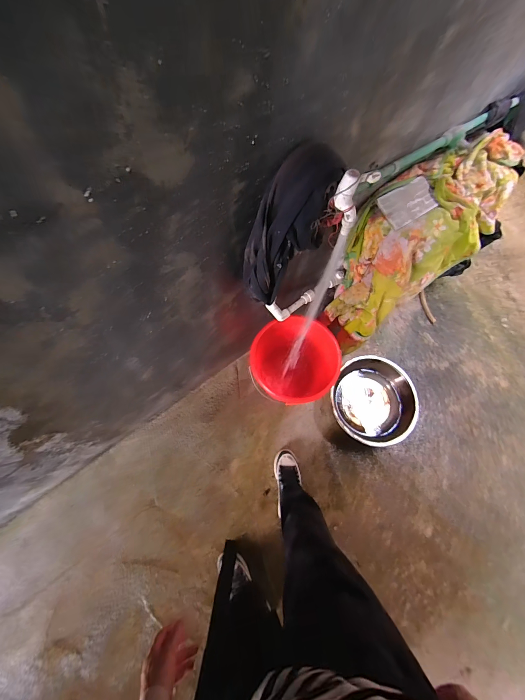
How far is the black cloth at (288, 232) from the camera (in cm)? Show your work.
Edges: (319, 141), (262, 303)
True size: about 32.7 cm
Size in pixels = sqrt((319 - 262)^2 + (303 - 141)^2) = 172 px
Focal length: about 300 px
Depth = focal length * true size / size in pixels = 300 * 32.7 / 172 = 57.0 cm
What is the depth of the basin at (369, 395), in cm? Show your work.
Edges: (374, 355), (374, 447)
True size: about 37.8 cm
Size in pixels = 447 - 355 = 92 px
Depth = focal length * true size / size in pixels = 300 * 37.8 / 92 = 123.3 cm
